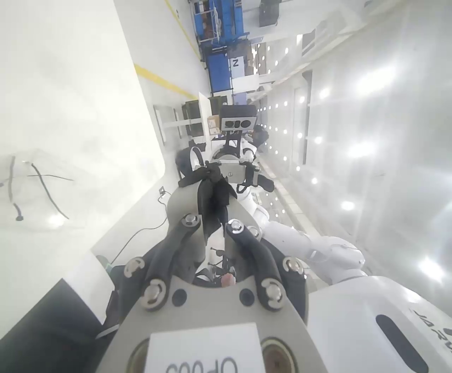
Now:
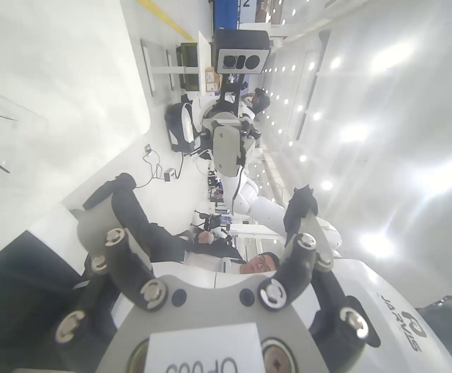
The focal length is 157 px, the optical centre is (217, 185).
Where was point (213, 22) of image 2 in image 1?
[210, 82]
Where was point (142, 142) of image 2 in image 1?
[157, 185]
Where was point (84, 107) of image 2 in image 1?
[118, 164]
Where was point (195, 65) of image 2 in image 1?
[198, 116]
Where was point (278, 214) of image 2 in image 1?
[294, 237]
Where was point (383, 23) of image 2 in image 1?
[357, 57]
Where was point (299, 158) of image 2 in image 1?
[311, 181]
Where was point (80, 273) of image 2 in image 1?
[102, 322]
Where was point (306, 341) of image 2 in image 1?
on the gripper
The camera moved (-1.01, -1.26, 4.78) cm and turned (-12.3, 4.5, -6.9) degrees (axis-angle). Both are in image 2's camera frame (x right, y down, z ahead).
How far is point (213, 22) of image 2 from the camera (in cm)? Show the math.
Match in image 1: (210, 82)
Lens distortion: small
With the camera's turn undone = (210, 82) rotated by (12.3, -4.5, 6.9) degrees = (212, 23)
Parallax in x = 212 − 213 = -1 px, too small to triangulate
Depth by eye ≈ 452.6 cm
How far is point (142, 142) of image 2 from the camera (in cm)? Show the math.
Match in image 1: (157, 185)
Lens distortion: small
With the camera's turn undone = (157, 185) rotated by (12.3, -4.5, 6.9) degrees = (143, 142)
Parallax in x = 143 − 142 = 1 px, too small to triangulate
Depth by eye ≈ 166.1 cm
